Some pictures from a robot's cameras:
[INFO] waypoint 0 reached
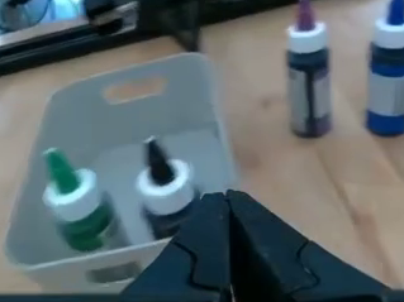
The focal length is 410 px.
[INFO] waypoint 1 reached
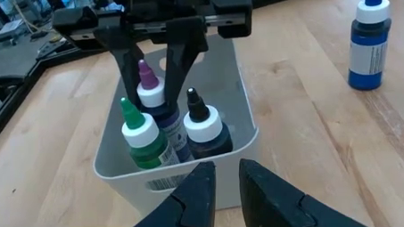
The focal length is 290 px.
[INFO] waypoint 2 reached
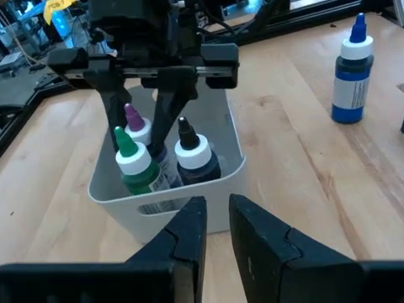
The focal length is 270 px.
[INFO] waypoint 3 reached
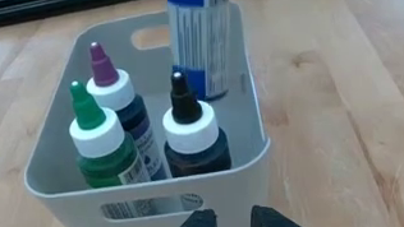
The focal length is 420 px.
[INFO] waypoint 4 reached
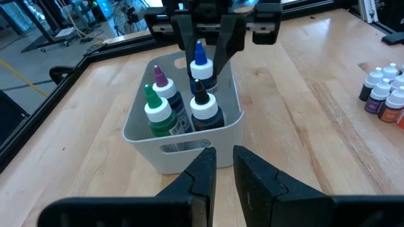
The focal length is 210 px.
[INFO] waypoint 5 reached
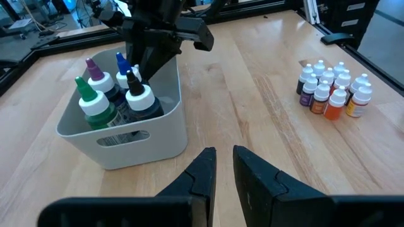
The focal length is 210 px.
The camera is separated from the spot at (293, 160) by 23.9 centimeters.
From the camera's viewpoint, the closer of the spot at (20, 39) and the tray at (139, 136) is the tray at (139, 136).
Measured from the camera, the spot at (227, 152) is 26.1 centimeters away.
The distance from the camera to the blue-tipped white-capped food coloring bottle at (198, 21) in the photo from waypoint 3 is 22.6 centimeters.
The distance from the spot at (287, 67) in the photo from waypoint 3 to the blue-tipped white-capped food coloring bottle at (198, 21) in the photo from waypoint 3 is 19.0 centimeters.
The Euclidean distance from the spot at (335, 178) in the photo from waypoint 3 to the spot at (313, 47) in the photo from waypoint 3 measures 17.0 centimeters.
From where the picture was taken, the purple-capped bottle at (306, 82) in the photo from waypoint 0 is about 32.3 centimeters away.
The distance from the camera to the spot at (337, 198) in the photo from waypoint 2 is 26.1 centimeters.
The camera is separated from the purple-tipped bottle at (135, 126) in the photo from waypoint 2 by 23.9 centimeters.
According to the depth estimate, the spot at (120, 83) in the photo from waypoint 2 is 26.6 centimeters from the camera.
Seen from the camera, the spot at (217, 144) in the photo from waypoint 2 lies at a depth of 35.3 centimeters.
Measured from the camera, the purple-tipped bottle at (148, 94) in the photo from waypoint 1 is 24.5 centimeters away.
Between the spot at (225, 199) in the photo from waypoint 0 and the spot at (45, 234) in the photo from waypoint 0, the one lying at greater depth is the spot at (45, 234) in the photo from waypoint 0.
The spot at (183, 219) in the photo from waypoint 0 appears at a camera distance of 21.8 centimeters.
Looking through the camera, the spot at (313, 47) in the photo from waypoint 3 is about 41.7 centimeters away.
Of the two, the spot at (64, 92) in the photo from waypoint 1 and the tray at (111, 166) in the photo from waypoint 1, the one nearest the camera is the tray at (111, 166) in the photo from waypoint 1.
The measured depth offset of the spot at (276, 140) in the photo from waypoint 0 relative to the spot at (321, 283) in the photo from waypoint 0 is 30.4 centimeters.
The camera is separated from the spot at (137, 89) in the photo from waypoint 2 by 35.1 centimeters.
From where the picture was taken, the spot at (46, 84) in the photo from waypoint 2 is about 61.9 centimeters away.
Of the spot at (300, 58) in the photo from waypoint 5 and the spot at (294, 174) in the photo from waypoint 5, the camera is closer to the spot at (294, 174) in the photo from waypoint 5.
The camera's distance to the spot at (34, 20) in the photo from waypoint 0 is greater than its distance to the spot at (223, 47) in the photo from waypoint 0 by 242.4 centimeters.
